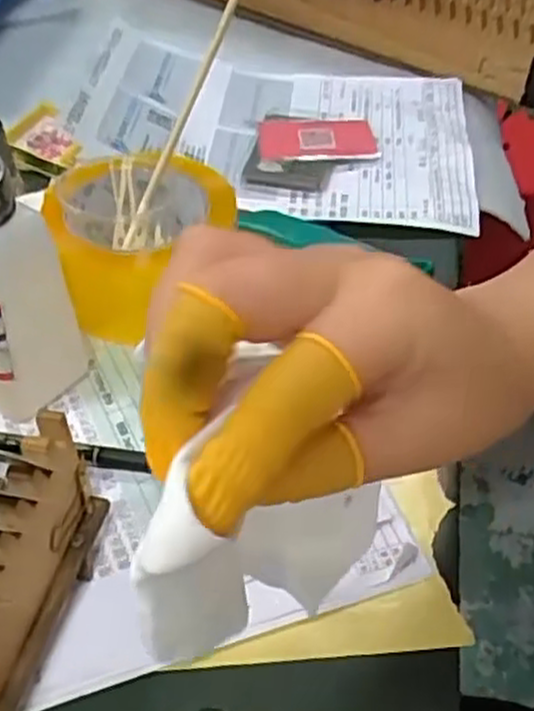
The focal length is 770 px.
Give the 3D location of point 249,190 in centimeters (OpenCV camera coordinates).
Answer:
(-1.2, -11.4, 56.1)

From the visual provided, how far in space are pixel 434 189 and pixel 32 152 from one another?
28.9 cm

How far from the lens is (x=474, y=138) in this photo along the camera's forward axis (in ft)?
2.220

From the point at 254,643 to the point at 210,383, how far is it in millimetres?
168

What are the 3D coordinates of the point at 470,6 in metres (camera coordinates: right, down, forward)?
(0.164, -0.277, 0.646)

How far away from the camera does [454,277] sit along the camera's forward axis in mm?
536

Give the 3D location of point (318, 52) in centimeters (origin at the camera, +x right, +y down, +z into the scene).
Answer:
(4.5, -25.7, 69.4)

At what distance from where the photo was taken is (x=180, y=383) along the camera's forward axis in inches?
7.50

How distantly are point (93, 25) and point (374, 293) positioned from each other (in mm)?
637

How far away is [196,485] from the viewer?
180mm

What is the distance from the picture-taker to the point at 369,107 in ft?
2.057

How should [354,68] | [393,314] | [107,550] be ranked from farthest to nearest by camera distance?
[354,68], [107,550], [393,314]

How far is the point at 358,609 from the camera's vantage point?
0.327 metres

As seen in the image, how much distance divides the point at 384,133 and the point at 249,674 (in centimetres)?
42.8

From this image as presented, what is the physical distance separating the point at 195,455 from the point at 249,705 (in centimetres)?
16.2

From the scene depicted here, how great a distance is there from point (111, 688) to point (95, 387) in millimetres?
171

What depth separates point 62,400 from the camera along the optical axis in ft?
1.370

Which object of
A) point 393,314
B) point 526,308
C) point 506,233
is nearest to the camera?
point 393,314

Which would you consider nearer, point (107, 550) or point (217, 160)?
point (107, 550)

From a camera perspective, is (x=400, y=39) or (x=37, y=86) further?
(x=37, y=86)

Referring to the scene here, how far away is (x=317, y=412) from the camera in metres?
0.191

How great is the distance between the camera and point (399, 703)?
0.300 m

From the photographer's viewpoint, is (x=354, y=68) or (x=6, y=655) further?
(x=354, y=68)
